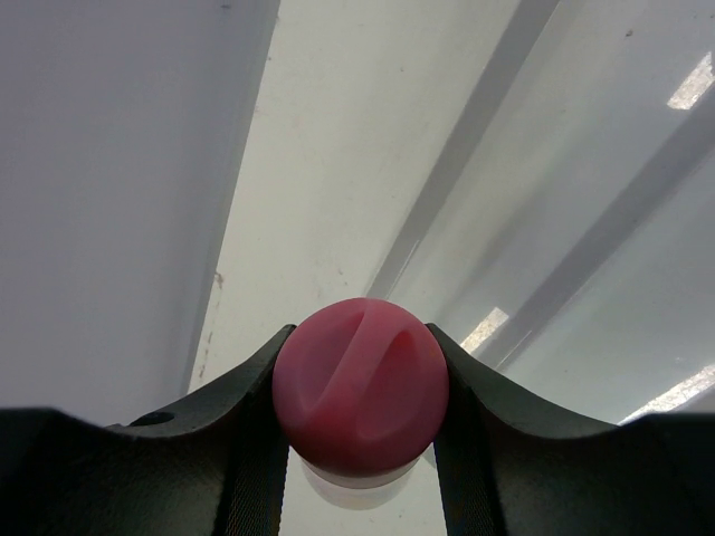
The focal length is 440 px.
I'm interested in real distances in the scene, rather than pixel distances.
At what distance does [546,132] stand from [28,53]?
0.786 feet

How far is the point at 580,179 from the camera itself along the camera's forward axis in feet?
0.614

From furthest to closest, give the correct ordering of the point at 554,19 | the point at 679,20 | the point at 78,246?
the point at 78,246 → the point at 554,19 → the point at 679,20

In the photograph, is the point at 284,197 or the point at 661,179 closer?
the point at 661,179

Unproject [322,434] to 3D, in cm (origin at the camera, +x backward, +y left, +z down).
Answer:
(-9.4, 1.0, 3.4)

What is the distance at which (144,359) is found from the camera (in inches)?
18.37

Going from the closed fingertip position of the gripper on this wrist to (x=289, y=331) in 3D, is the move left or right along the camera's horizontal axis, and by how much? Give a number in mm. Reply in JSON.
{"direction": "left", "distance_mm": 23}

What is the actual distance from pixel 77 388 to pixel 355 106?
14.86 inches

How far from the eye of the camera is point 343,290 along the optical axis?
30.8 centimetres

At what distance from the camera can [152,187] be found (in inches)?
12.27

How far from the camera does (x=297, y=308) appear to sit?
0.347m

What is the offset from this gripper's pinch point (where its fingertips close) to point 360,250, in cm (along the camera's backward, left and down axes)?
(-13.5, 0.3, -3.4)

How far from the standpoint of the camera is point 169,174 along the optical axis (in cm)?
31.5

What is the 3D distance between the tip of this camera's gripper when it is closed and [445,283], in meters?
0.110

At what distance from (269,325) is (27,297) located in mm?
173

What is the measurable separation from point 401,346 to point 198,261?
0.348 m

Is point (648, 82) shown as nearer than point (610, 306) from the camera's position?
Yes

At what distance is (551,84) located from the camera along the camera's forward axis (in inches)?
7.17

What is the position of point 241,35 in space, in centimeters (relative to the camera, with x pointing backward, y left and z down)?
(-27.5, 7.9, -15.2)

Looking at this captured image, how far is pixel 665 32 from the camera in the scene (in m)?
0.154

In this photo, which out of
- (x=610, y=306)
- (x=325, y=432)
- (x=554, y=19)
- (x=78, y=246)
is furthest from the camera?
(x=78, y=246)

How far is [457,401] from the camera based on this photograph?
0.315ft

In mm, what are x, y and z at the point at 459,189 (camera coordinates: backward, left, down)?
(-224, -47, -44)

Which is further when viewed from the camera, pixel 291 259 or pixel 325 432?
pixel 291 259

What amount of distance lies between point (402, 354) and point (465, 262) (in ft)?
0.467

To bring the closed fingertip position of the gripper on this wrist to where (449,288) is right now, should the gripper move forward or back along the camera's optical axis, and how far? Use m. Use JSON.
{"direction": "forward", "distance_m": 0.099}
